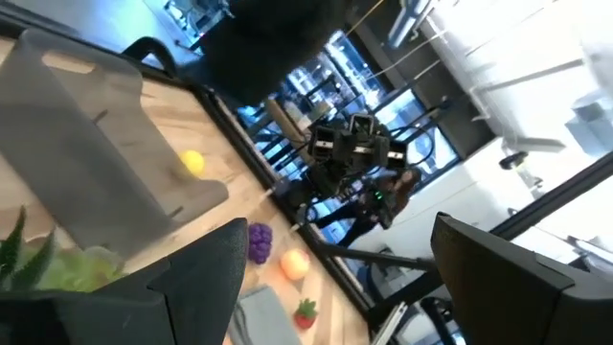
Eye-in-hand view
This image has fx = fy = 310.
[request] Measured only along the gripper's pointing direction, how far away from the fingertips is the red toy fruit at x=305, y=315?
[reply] 27.8 cm
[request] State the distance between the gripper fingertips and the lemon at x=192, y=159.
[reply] 38.3 cm
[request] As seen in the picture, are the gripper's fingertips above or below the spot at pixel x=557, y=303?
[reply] Above
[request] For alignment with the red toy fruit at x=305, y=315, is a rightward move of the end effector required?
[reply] No
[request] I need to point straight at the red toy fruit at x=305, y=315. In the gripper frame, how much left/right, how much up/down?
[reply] 1.8 cm left, 31.1 cm down
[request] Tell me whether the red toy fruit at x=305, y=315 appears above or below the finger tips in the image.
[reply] Below
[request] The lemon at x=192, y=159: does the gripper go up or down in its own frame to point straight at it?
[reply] Down
